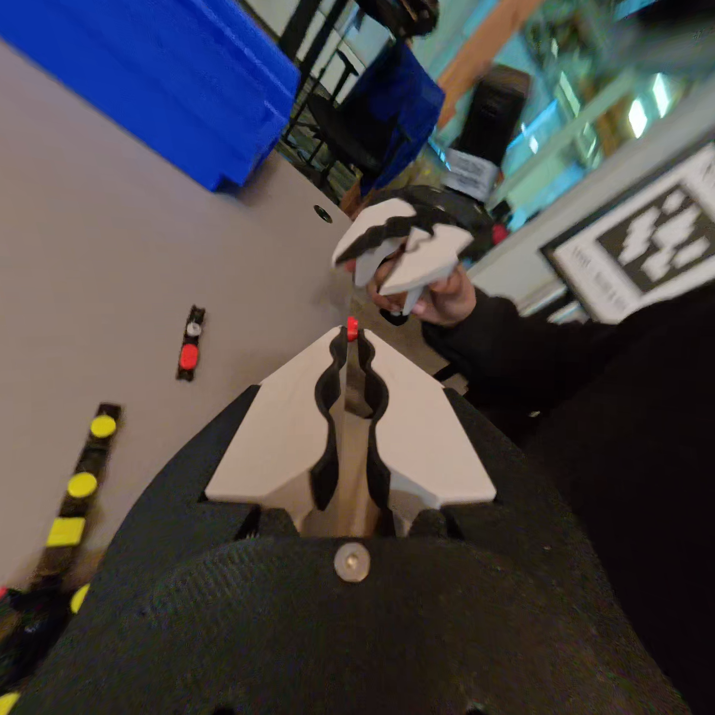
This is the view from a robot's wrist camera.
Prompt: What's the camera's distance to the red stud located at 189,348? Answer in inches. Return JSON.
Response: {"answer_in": 7.0}

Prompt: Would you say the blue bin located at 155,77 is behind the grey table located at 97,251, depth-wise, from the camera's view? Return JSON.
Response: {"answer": true}

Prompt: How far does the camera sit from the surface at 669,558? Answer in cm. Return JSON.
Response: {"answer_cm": 15.6}

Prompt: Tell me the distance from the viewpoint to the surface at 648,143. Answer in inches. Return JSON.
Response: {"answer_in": 83.8}

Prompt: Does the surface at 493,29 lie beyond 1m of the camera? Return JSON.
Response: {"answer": true}

